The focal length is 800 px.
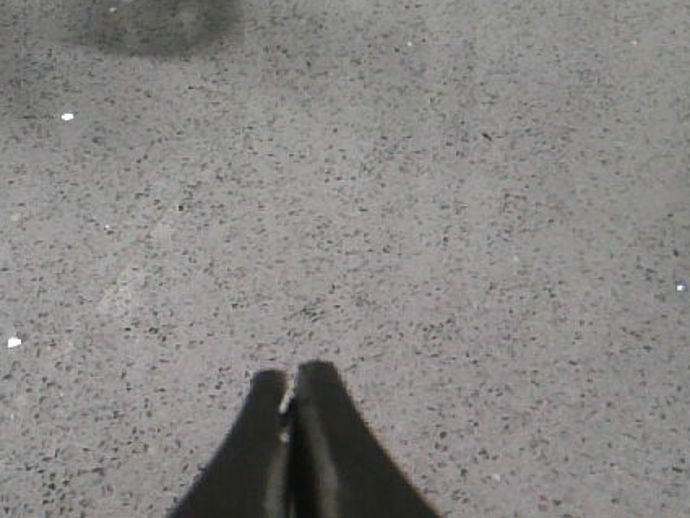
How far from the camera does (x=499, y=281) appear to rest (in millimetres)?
343

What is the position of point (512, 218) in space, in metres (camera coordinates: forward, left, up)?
(0.364, -0.075, 0.018)

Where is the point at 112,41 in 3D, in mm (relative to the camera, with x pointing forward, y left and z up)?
(437, 130, 122)

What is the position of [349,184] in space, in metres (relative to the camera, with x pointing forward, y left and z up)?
(0.375, -0.002, 0.035)

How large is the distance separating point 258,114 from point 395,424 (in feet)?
0.588

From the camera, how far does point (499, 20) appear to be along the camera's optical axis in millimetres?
454

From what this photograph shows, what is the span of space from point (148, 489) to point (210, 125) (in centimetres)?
18.6

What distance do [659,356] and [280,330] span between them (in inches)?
5.82

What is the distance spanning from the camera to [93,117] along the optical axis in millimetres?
399

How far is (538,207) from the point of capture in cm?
36.8

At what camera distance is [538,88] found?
0.418m

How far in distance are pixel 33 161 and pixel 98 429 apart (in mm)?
150

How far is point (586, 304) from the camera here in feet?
1.105

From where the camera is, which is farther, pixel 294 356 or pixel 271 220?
pixel 271 220

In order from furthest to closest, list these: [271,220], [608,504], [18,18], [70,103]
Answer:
[18,18] → [70,103] → [271,220] → [608,504]

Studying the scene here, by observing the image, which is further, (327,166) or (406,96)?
(406,96)

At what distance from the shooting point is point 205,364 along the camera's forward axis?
0.315 m

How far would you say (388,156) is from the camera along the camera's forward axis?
38.7cm

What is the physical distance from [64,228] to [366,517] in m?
0.308

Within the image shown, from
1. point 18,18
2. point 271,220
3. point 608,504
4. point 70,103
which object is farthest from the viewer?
point 18,18

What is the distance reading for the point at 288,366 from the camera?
0.316m

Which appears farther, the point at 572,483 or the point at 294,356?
the point at 294,356

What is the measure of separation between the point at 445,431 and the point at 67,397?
0.143 metres
